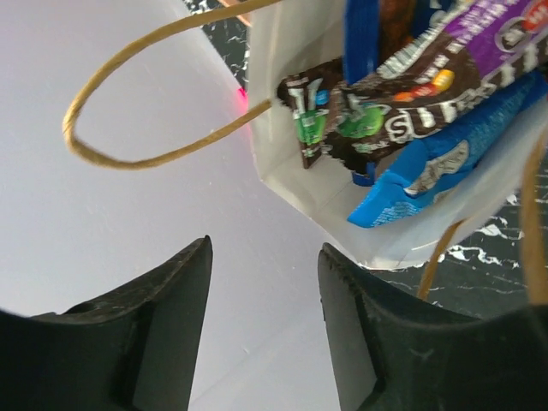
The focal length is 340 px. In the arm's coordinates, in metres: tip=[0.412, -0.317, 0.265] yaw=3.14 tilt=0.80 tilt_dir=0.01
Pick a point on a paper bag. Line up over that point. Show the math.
Paper bag: pixel (300, 184)
Going straight down, the gripper lands at: (359, 173)
Error right in the picture ≈ -0.029 m
Error up in the picture ≈ -0.020 m
Picture right, in the arm's axes = (cos(yaw), sin(yaw)) = (cos(3.14), sin(3.14)) = (-1.000, 0.002)
Picture up, in the arm's axes = (-sin(yaw), cos(yaw)) = (-0.002, -1.000)
Move = error right * picture right + error up * picture up = -0.029 * (-1.000, 0.002) + (-0.020) * (-0.002, -1.000) = (0.029, 0.020) m
New position = tip + move = (0.412, -0.317) + (0.029, 0.020) = (0.441, -0.297) m
Distance to move = sqrt(0.029^2 + 0.020^2) = 0.035 m
Lined up before the move (within 0.02 m)? 0.035 >= 0.02, so no
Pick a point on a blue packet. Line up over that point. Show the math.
Blue packet: pixel (432, 167)
Going straight down, the gripper lands at: (359, 173)
Error right in the picture ≈ 0.030 m
Error up in the picture ≈ 0.018 m
Picture right, in the arm's axes = (cos(yaw), sin(yaw)) = (cos(3.14), sin(3.14)) = (-1.000, 0.002)
Picture up, in the arm's axes = (-sin(yaw), cos(yaw)) = (-0.002, -1.000)
Move = error right * picture right + error up * picture up = 0.030 * (-1.000, 0.002) + 0.018 * (-0.002, -1.000) = (-0.030, -0.018) m
New position = tip + move = (0.412, -0.317) + (-0.030, -0.018) = (0.382, -0.335) m
Distance to move = sqrt((-0.030)^2 + (-0.018)^2) = 0.035 m
Lined up before the move (within 0.02 m)? 0.035 >= 0.02, so no
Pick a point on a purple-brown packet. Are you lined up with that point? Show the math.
Purple-brown packet: pixel (419, 86)
Going straight down, the gripper lands at: (359, 173)
Error right in the picture ≈ 0.014 m
Error up in the picture ≈ 0.057 m
Picture right, in the arm's axes = (cos(yaw), sin(yaw)) = (cos(3.14), sin(3.14)) = (-1.000, 0.002)
Picture up, in the arm's axes = (-sin(yaw), cos(yaw)) = (-0.002, -1.000)
Move = error right * picture right + error up * picture up = 0.014 * (-1.000, 0.002) + 0.057 * (-0.002, -1.000) = (-0.014, -0.057) m
New position = tip + move = (0.412, -0.317) + (-0.014, -0.057) = (0.398, -0.374) m
Distance to move = sqrt((-0.014)^2 + (-0.057)^2) = 0.059 m
Lined up (within 0.02 m)? 0.059 >= 0.02, so no
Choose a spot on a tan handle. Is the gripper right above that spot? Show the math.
Tan handle: pixel (120, 94)
Going straight down, the gripper lands at: (359, 173)
Error right in the picture ≈ -0.415 m
Error up in the picture ≈ -0.145 m (measured parallel to the ground, though from here the point appears above the landing spot)
Picture right, in the arm's axes = (cos(yaw), sin(yaw)) = (cos(3.14), sin(3.14)) = (-1.000, 0.002)
Picture up, in the arm's axes = (-sin(yaw), cos(yaw)) = (-0.002, -1.000)
Move = error right * picture right + error up * picture up = -0.415 * (-1.000, 0.002) + (-0.145) * (-0.002, -1.000) = (0.415, 0.144) m
New position = tip + move = (0.412, -0.317) + (0.415, 0.144) = (0.827, -0.173) m
Distance to move = sqrt(0.415^2 + 0.144^2) = 0.439 m
Lined up (within 0.02 m)? 0.439 >= 0.02, so no
